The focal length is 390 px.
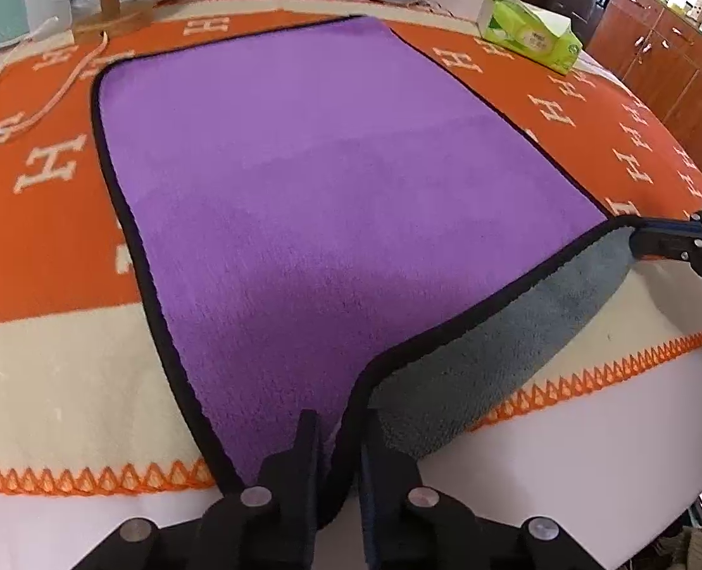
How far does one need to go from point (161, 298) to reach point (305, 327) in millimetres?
63

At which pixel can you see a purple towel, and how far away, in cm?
(333, 180), 20.3 cm

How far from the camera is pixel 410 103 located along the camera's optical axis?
26.5 centimetres

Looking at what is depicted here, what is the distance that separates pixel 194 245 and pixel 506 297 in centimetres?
14.9

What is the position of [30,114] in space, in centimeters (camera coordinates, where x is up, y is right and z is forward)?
(15.2, -26.0, 21.8)

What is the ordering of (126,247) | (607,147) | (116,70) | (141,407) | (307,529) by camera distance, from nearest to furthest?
(307,529)
(141,407)
(126,247)
(116,70)
(607,147)

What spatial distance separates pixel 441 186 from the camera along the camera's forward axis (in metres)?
0.218

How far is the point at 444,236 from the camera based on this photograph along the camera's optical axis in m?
0.197

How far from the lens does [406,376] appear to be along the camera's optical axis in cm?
14.7

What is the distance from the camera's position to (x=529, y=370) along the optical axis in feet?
0.541

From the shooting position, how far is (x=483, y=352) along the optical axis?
163 millimetres

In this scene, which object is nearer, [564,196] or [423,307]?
[423,307]

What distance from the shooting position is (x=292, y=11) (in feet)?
1.217

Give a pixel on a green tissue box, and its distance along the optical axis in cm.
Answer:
(530,31), 39.2 cm

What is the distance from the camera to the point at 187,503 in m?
0.113

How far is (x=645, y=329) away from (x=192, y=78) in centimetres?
35.9

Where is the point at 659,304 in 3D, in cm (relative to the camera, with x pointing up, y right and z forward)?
(-0.7, 22.6, 22.0)

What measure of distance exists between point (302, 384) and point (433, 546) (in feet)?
0.292

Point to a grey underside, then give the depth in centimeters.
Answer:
(492, 352), 16.4 centimeters

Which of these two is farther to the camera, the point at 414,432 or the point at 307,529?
the point at 414,432
